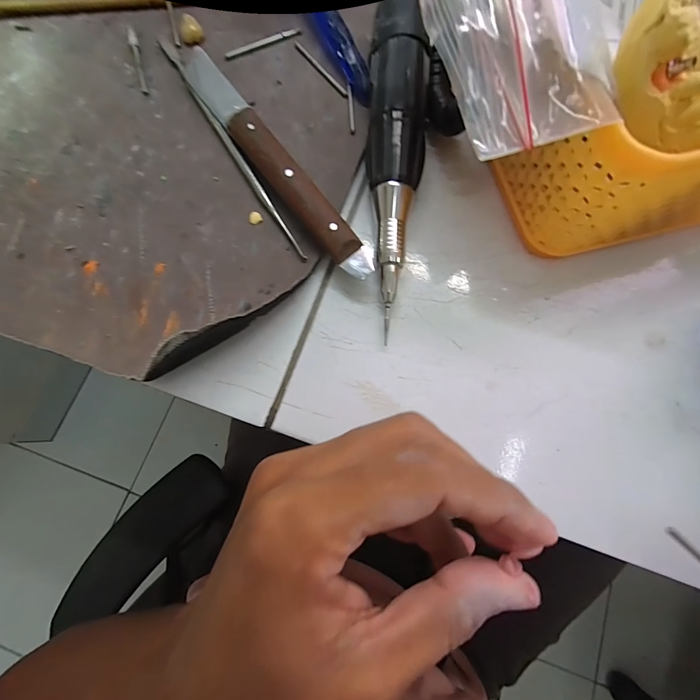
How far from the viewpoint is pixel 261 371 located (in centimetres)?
15.3

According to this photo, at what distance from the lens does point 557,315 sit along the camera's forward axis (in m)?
0.157

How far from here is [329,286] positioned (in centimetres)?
16.1

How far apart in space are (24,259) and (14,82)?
10.5cm

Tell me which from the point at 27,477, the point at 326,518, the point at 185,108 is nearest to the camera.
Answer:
the point at 326,518

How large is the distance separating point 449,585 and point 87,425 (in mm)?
1217

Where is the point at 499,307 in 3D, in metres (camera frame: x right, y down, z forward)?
(0.070, -0.020, 0.159)

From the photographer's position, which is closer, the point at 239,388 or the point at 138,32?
the point at 239,388

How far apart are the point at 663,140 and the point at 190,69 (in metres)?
0.214

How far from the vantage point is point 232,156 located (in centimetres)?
16.9

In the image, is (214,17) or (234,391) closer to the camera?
(234,391)

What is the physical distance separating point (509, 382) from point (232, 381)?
124 millimetres

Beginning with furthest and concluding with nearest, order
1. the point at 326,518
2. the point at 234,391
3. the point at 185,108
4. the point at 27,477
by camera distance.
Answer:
1. the point at 27,477
2. the point at 185,108
3. the point at 234,391
4. the point at 326,518

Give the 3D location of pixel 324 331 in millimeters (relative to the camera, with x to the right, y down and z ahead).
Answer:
(-12, -8, 157)

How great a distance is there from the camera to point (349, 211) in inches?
6.71

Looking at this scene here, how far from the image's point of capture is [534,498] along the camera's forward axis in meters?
0.140

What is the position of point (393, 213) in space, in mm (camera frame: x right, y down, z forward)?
(20, -62, 155)

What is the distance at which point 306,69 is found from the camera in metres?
0.184

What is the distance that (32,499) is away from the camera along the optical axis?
1.058 meters

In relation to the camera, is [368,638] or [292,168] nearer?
[368,638]

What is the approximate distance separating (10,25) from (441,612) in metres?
0.345

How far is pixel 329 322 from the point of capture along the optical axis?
15.8 centimetres

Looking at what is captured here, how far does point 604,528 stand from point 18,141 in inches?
12.82
